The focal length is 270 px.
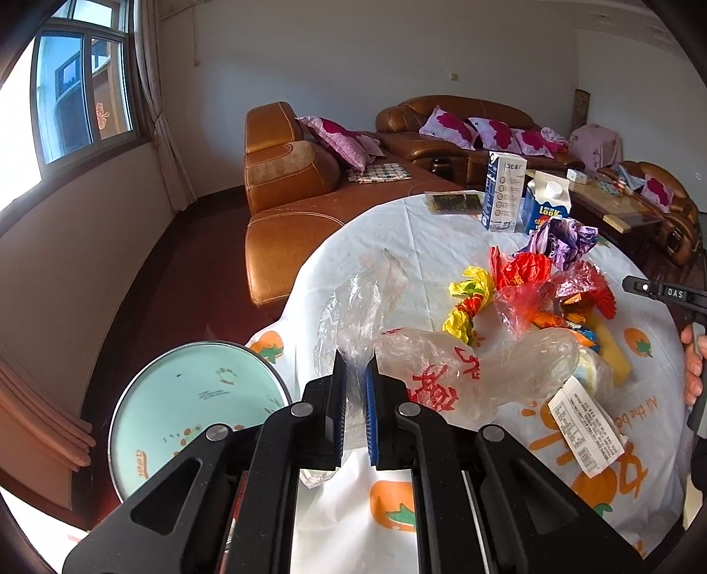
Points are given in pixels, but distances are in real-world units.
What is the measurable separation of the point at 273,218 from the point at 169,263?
1.241m

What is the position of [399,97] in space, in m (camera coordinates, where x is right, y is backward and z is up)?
(0.450, -2.208, 1.931)

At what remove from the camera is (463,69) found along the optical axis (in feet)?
6.781

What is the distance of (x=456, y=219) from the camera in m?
0.432

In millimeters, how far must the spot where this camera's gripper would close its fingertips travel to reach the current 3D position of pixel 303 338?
138

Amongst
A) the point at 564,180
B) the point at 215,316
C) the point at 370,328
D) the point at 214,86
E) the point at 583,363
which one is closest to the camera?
the point at 370,328

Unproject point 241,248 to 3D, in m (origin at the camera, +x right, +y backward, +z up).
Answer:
(-0.753, -1.703, 0.280)

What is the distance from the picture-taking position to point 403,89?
2157 millimetres

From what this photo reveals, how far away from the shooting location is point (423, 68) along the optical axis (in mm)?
2030

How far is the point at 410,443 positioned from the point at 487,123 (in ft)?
9.442

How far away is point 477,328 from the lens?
258 millimetres

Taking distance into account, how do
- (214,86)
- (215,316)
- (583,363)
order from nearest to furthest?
(583,363), (215,316), (214,86)

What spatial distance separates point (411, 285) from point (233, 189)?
258.2cm

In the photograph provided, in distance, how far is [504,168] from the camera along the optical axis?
342 mm

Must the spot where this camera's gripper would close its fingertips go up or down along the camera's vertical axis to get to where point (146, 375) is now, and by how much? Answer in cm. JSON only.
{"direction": "down", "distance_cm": 6.3}

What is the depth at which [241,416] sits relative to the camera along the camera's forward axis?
0.331m

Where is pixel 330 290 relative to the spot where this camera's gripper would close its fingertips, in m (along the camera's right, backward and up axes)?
(-0.026, -0.171, 0.035)

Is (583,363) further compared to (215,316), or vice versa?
(215,316)

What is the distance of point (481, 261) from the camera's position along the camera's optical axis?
13.58 inches

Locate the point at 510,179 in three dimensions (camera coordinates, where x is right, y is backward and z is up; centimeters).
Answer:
(24.4, -35.1, 17.4)

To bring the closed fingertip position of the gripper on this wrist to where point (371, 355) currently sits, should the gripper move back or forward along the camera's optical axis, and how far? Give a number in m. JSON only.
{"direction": "back", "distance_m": 0.022}

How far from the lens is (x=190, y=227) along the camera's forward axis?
82.13 inches

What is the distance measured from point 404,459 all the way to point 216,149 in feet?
8.935

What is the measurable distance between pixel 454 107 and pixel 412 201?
2465mm

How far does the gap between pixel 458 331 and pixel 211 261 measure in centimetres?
176.2

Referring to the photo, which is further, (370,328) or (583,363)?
(583,363)

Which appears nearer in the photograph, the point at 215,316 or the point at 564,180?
the point at 564,180
